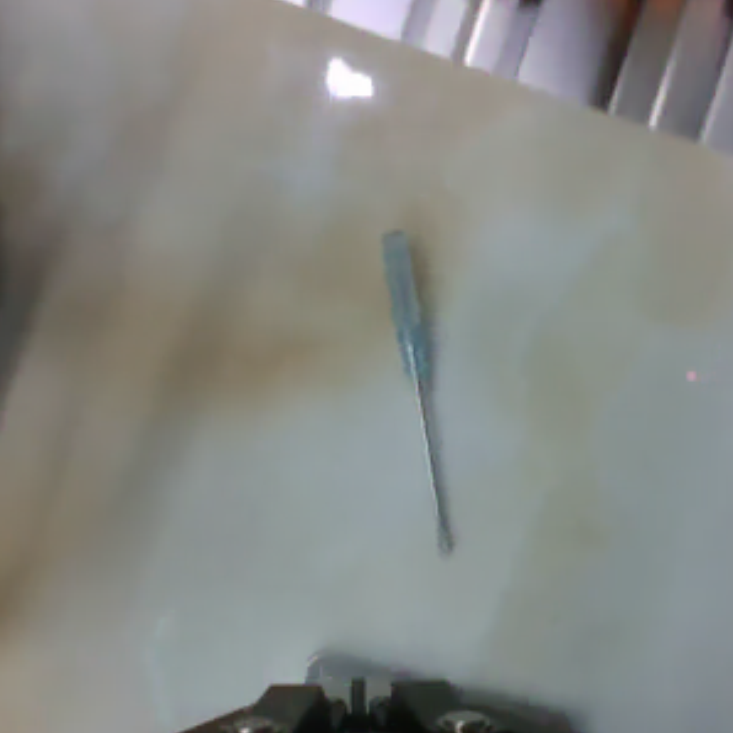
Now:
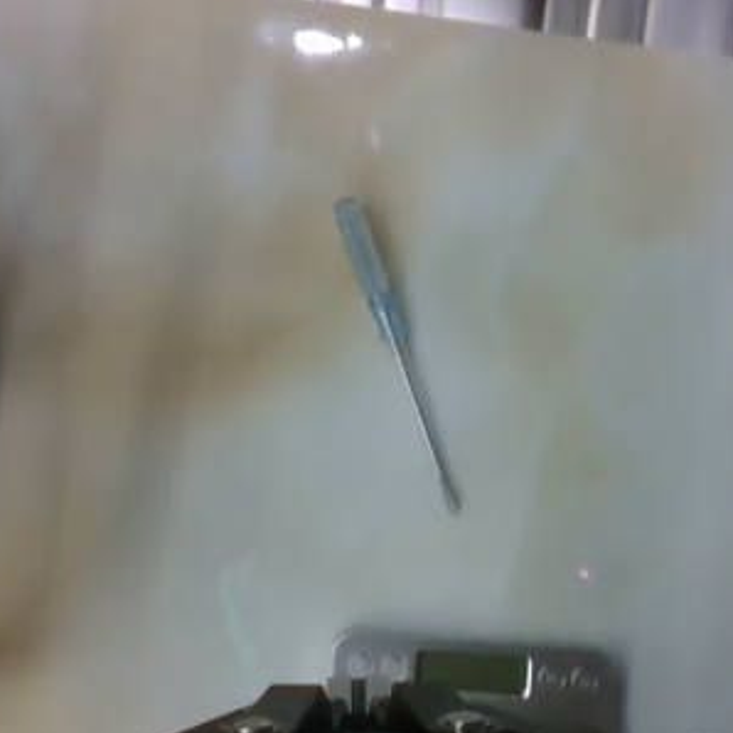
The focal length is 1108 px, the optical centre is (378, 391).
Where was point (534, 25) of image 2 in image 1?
[601, 105]
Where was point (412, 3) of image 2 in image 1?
[488, 62]
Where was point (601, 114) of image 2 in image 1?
[649, 199]
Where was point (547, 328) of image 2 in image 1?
[564, 392]
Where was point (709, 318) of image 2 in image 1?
[719, 411]
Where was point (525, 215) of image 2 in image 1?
[561, 280]
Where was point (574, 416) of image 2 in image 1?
[575, 482]
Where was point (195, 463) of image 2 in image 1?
[201, 461]
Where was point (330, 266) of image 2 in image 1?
[367, 295]
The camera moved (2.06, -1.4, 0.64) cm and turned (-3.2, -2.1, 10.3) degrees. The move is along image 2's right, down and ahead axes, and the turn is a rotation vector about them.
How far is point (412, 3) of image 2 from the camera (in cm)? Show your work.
In image 1: (488, 62)
Lens distortion: small
Corrected for the turn = (488, 62) rotated by (3.2, 2.1, -10.3) degrees = (464, -26)
Parallax in x = 464 - 412 = 52 px
Pixels from centre = 464 - 378 = 86 px
Depth = (focal length · move right - pixels from centre · move ahead) / parallax = (1108 · 2.06 - 86 · 0.64) / 52 = (2282.48 - 55.04) / 52 = 2227.44 / 52 = 42.8 cm
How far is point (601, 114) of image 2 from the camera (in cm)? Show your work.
In image 1: (649, 199)
Lens distortion: small
Corrected for the turn = (649, 199) rotated by (3.2, 2.1, -10.3) degrees = (651, 83)
Parallax in x = 651 - 601 = 50 px
Pixels from centre = 651 - 378 = 273 px
Depth = (focal length · move right - pixels from centre · move ahead) / parallax = (1108 · 2.06 - 273 · 0.64) / 50 = (2282.48 - 174.72) / 50 = 2107.76 / 50 = 42.2 cm
